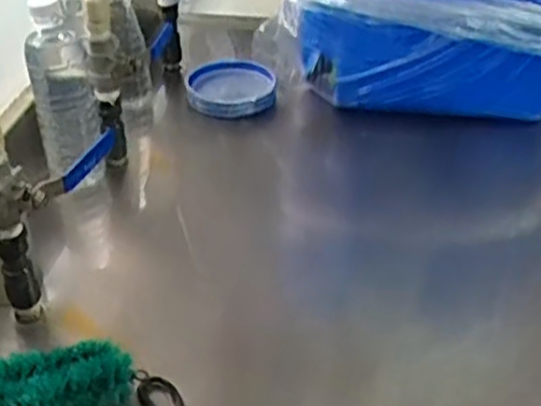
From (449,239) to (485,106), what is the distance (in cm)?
18.3

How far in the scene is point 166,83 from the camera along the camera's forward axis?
3.455 ft

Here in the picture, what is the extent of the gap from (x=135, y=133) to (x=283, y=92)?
0.21 metres

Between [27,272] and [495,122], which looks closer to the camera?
[27,272]

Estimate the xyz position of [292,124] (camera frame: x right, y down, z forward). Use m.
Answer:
(0.029, -0.103, 0.973)

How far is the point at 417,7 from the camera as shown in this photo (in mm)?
818

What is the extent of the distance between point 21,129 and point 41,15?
0.13 metres

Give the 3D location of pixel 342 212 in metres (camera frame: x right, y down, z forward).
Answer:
(0.096, 0.013, 0.994)

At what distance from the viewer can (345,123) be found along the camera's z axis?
0.95 m

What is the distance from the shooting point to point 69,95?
2.470ft

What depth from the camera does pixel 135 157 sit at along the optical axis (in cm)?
98.7

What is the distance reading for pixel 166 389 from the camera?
58.5 cm

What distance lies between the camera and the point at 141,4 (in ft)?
3.83

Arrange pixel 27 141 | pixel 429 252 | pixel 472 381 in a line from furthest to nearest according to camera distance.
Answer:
pixel 429 252, pixel 27 141, pixel 472 381

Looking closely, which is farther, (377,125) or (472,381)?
(377,125)

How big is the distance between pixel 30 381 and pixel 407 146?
0.56 metres

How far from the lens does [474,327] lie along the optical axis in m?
0.67

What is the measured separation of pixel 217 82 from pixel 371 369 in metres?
0.47

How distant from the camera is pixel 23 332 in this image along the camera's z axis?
658 millimetres

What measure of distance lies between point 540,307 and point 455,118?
323 millimetres

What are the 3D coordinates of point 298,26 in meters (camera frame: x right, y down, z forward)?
(0.034, -0.216, 0.901)

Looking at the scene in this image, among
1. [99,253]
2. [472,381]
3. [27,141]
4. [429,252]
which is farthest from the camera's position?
[429,252]

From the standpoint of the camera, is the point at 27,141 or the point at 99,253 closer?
the point at 27,141
